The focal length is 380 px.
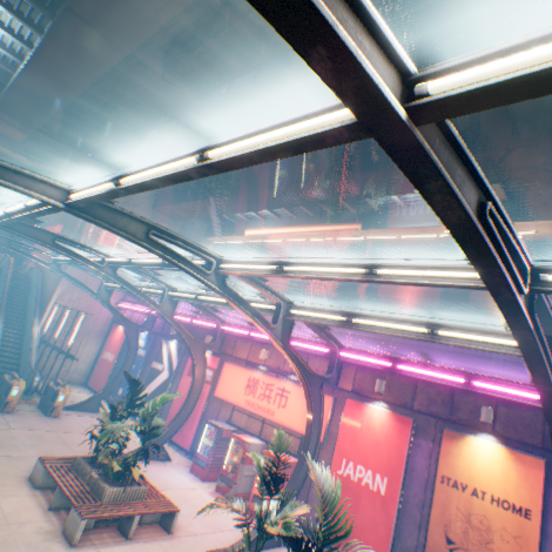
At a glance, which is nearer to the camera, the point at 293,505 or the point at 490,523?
the point at 293,505

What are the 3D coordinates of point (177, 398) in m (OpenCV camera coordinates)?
(-4.91, 6.24, 20.59)

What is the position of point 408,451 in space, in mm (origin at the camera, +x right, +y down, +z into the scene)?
(4111, 5348, 11542)

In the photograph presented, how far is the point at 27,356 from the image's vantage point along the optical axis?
24.5 meters

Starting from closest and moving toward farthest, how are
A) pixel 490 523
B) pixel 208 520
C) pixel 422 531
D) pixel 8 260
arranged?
pixel 490 523, pixel 422 531, pixel 208 520, pixel 8 260

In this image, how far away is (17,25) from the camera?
55.4 ft

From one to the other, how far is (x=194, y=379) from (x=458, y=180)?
1666 centimetres

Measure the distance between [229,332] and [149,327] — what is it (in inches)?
313

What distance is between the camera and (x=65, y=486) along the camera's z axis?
1085 cm

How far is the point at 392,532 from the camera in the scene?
11.1m

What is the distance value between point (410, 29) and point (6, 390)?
73.5ft

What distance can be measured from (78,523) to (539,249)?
34663 millimetres

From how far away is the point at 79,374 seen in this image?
28766 millimetres

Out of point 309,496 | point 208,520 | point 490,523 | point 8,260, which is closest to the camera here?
point 490,523

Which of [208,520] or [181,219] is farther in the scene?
[181,219]

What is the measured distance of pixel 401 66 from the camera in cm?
227

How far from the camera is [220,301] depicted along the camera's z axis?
14.4 meters

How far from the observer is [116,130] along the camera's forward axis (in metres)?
23.7

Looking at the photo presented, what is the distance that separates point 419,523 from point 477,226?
1085 centimetres

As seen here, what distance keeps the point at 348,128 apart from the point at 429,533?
11.8 meters

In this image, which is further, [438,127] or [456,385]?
[456,385]

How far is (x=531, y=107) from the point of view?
938 cm

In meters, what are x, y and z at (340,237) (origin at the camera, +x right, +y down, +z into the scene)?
(4.38, -2.62, 24.67)
